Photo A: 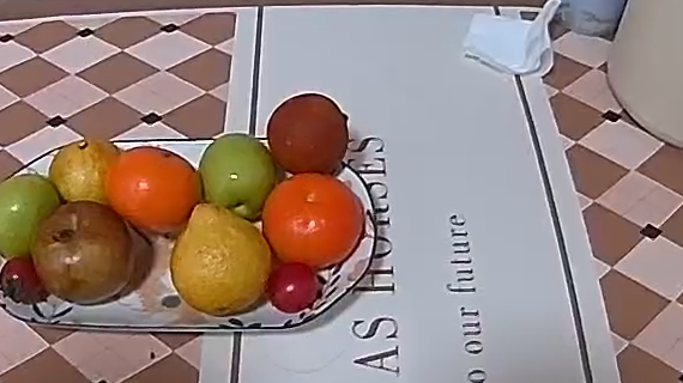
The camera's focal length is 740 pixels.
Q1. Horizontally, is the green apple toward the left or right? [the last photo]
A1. Left.

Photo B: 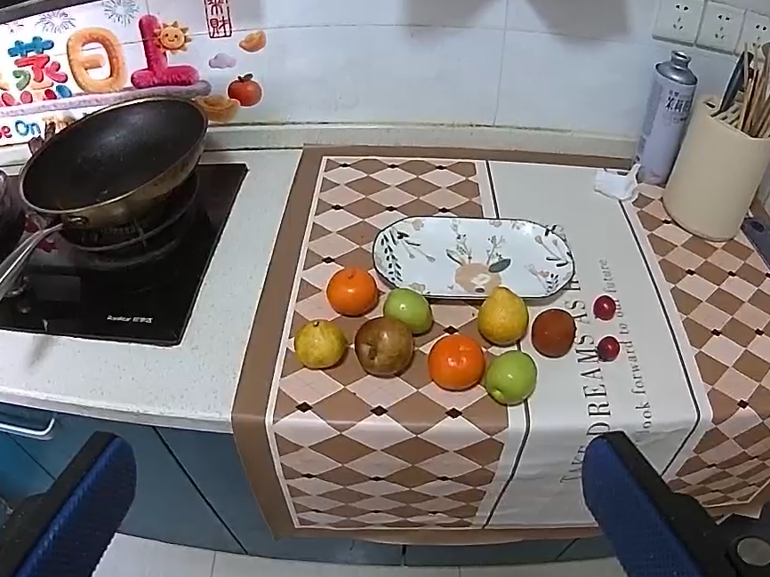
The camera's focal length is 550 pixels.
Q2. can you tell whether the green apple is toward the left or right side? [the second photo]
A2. Right.

